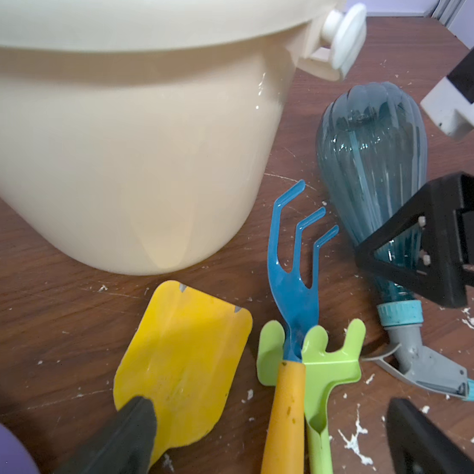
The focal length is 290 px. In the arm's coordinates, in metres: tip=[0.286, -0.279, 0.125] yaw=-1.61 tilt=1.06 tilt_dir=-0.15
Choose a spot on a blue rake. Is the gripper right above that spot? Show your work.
Blue rake: at (293, 273)
Going straight down, the gripper lands at: (233, 417)
Offset right in the picture ≈ 0.036 m
Offset up in the picture ≈ 0.084 m
Picture right, in the arm's axes = (cos(yaw), sin(yaw)) = (cos(-1.61), sin(-1.61)) = (-0.039, -0.999)
Picture up, in the arm's axes = (-sin(yaw), cos(yaw)) = (0.999, -0.039)
Move = offset right × picture right + offset up × picture up = 0.036 × (-0.039, -0.999) + 0.084 × (0.999, -0.039) = (0.083, -0.039) m
New position = tip + move = (0.286, -0.279) + (0.083, -0.039) = (0.369, -0.318) m
Length of the move = √(0.083² + (-0.039)²) = 0.092 m
Lined up (within 0.02 m)? 0.092 ≥ 0.02, so no
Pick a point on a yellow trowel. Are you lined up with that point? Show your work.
Yellow trowel: at (185, 361)
Going straight down, the gripper lands at: (233, 417)
Offset right in the picture ≈ -0.034 m
Offset up in the picture ≈ 0.030 m
Picture right, in the arm's axes = (cos(yaw), sin(yaw)) = (cos(-1.61), sin(-1.61)) = (-0.039, -0.999)
Picture up, in the arm's axes = (-sin(yaw), cos(yaw)) = (0.999, -0.039)
Move = offset right × picture right + offset up × picture up = -0.034 × (-0.039, -0.999) + 0.030 × (0.999, -0.039) = (0.031, 0.033) m
New position = tip + move = (0.286, -0.279) + (0.031, 0.033) = (0.317, -0.246) m
Length of the move = √(0.031² + 0.033²) = 0.045 m
Lined up (within 0.02 m)? 0.045 ≥ 0.02, so no
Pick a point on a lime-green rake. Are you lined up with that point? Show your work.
Lime-green rake: at (326, 361)
Going straight down, the gripper lands at: (233, 417)
Offset right in the picture ≈ 0.059 m
Offset up in the picture ≈ 0.030 m
Picture right, in the arm's axes = (cos(yaw), sin(yaw)) = (cos(-1.61), sin(-1.61)) = (-0.039, -0.999)
Picture up, in the arm's axes = (-sin(yaw), cos(yaw)) = (0.999, -0.039)
Move = offset right × picture right + offset up × picture up = 0.059 × (-0.039, -0.999) + 0.030 × (0.999, -0.039) = (0.028, -0.060) m
New position = tip + move = (0.286, -0.279) + (0.028, -0.060) = (0.314, -0.339) m
Length of the move = √(0.028² + (-0.060)²) = 0.066 m
Lined up (within 0.02 m)? 0.066 ≥ 0.02, so no
